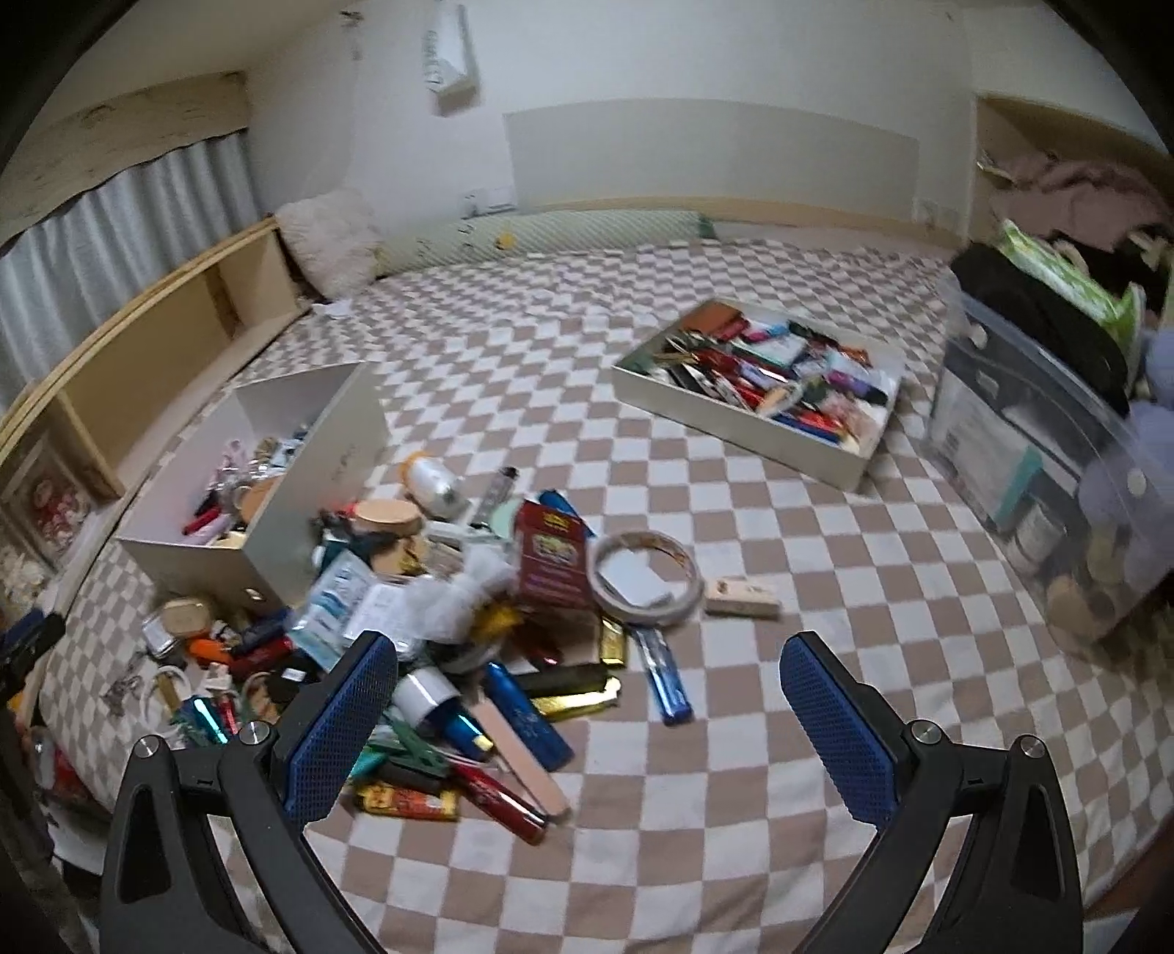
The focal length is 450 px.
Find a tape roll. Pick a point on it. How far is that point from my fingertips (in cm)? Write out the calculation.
Where the fingertips would meet: at (594, 630), depth ~ 12.9 cm
Tape roll: at (613, 604), depth ~ 31.7 cm
Forward = object depth - fingertip depth = 31.7 - 12.9 = 18.8 cm
Right of the fingertips ~ 1.5 cm
Down from the fingertips ~ 3.4 cm
Straight-line distance = sqrt(forward**2 + right**2 + down**2) = sqrt(18.8**2 + 1.5**2 + 3.4**2) = 19.2 cm
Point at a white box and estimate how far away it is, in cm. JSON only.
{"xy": [266, 574], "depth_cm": 31.5}
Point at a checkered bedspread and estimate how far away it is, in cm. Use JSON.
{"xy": [706, 836], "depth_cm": 21.4}
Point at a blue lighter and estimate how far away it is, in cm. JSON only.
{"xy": [548, 746], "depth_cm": 26.3}
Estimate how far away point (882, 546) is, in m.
0.346
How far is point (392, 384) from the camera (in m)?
0.660
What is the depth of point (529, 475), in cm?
46.8
